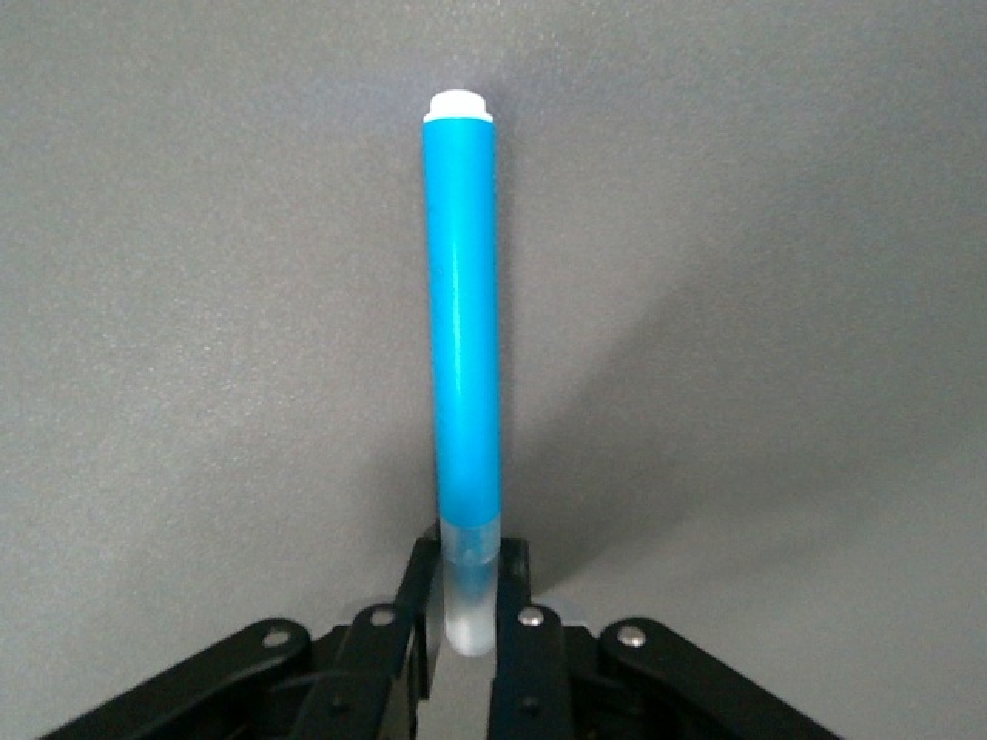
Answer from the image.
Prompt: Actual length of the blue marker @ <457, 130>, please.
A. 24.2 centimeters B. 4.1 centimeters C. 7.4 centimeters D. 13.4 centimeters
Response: D

